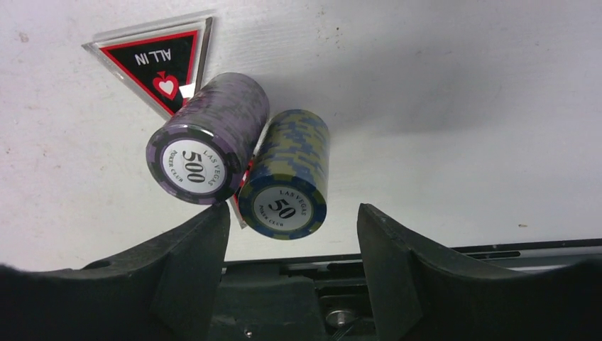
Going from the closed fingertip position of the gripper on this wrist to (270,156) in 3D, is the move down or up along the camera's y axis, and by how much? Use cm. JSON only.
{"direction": "up", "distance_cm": 2.4}

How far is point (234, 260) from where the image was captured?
0.866 feet

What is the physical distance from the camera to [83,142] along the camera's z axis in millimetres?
205

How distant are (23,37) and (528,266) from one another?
1.205ft

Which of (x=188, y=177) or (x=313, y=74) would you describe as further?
(x=313, y=74)

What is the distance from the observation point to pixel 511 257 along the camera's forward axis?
23.7cm

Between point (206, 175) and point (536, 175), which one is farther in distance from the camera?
point (536, 175)

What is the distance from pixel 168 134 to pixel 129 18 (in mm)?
85

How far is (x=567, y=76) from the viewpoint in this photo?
15.8cm

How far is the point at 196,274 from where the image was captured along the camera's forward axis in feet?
0.33

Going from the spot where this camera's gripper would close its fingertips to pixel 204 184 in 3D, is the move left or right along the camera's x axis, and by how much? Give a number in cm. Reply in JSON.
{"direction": "left", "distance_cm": 3.6}

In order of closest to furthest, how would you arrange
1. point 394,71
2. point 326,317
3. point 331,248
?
point 394,71, point 331,248, point 326,317

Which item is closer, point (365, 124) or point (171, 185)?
point (171, 185)

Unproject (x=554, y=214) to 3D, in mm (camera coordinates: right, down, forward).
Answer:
(176, 30, 209)

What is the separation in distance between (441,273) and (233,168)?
0.09 metres

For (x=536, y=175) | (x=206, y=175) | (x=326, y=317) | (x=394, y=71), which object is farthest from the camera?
(x=326, y=317)

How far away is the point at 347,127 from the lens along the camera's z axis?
184 mm

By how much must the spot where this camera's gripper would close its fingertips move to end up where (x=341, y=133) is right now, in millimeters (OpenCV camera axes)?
(29, -40, 38)

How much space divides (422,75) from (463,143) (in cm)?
5.2

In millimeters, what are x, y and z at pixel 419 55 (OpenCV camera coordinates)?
(62, -59, 158)

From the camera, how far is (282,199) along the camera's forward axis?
0.441ft

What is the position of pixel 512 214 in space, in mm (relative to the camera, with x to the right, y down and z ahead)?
(149, 31, 212)

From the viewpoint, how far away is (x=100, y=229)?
25.6 cm

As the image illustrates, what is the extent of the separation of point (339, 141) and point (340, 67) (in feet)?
0.15

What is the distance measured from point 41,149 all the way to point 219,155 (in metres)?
0.17

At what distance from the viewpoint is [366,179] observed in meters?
0.20

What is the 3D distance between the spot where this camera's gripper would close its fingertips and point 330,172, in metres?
0.06
